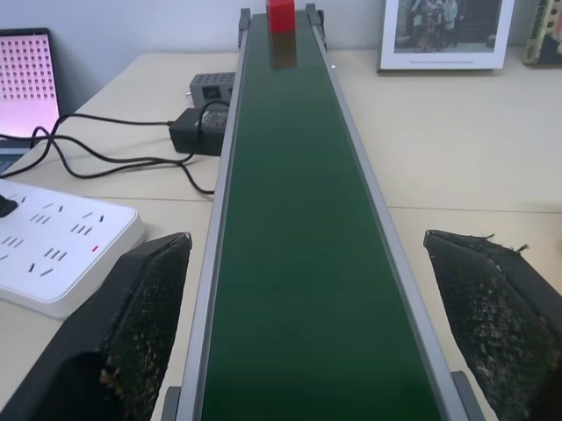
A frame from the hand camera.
Which is nearer to the camera, would you say: the spot at pixel (223, 84) or the spot at pixel (29, 308)? Tell me briefly.
It's the spot at pixel (29, 308).
Given 110 millimetres, is the spot at pixel (32, 264) nearer the camera than that?
No.
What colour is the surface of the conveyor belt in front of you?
Dark green
Depth to the white power strip seen at (61, 254), please. Tell me briefly.
Approximately 253 millimetres.
For this image, determine the depth of the spot at pixel (61, 160). Tell me briefly.
393 millimetres, roughly.
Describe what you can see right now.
A conveyor belt runs away from your two dark gripper fingers across a pale table, with a block at its far end, a power strip, cables and a laptop on the left, and a framed photo at the back right.
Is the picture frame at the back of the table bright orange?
No, the picture frame at the back is white.
